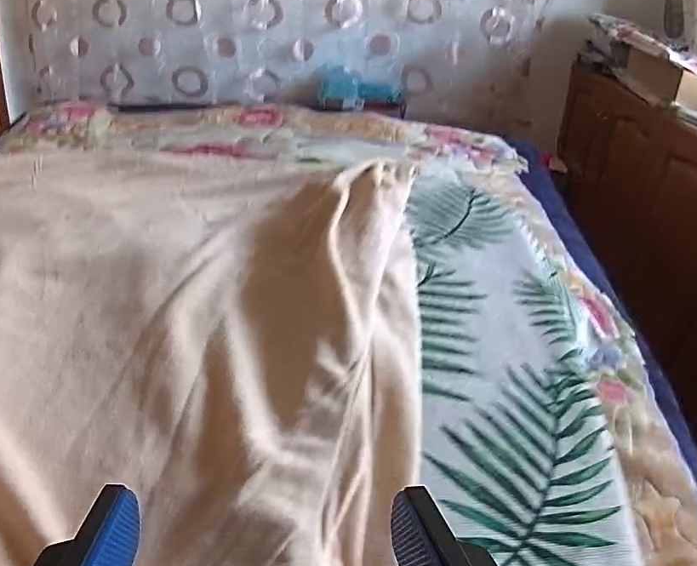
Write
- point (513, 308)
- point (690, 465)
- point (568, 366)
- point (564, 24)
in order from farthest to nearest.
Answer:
point (564, 24), point (690, 465), point (513, 308), point (568, 366)

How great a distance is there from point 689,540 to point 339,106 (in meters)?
1.77

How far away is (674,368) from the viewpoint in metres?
1.26

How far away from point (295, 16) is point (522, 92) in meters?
0.95

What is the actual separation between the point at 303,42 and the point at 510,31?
819 mm

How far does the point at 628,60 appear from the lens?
1.57m

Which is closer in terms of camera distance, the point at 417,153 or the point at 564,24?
the point at 417,153

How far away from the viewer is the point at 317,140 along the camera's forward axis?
1334 millimetres

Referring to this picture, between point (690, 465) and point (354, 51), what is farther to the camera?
point (354, 51)

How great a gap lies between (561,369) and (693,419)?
1276 millimetres

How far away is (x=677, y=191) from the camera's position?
4.300 feet

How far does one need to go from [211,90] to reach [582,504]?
217.1cm

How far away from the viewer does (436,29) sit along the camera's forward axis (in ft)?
6.26

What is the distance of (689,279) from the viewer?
48.64 inches

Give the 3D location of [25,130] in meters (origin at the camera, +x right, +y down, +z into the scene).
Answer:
(-0.875, -0.465, 1.247)

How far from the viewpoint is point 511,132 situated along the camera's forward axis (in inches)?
83.04

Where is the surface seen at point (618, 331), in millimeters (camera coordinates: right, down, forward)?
(462, 65, 817)

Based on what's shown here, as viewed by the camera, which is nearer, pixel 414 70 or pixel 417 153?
pixel 417 153

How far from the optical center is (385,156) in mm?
1305

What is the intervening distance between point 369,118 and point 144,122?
0.65m

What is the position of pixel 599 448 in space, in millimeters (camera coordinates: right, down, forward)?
(99, 59, 181)

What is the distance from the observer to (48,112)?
1.35 m

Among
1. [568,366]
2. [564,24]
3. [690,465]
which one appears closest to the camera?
[568,366]
